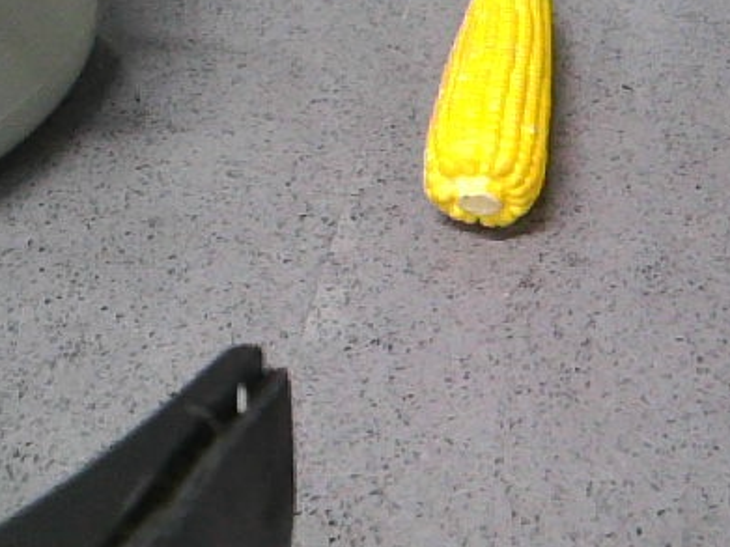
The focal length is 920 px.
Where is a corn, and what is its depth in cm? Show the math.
Location: (490, 122)
Edge pixels: (440, 83), (549, 99)
Size in the image = √((549 - 440)² + (99 - 83)²) = 110 px
Real size ≈ 4.8 cm
Distance = focal length × real size / size in the image = 920 × 4.8 / 110 = 40.1 cm
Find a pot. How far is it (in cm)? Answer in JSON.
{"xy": [0, 0], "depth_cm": 37.6}
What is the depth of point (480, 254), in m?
0.380
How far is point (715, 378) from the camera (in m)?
0.335
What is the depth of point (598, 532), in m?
0.295
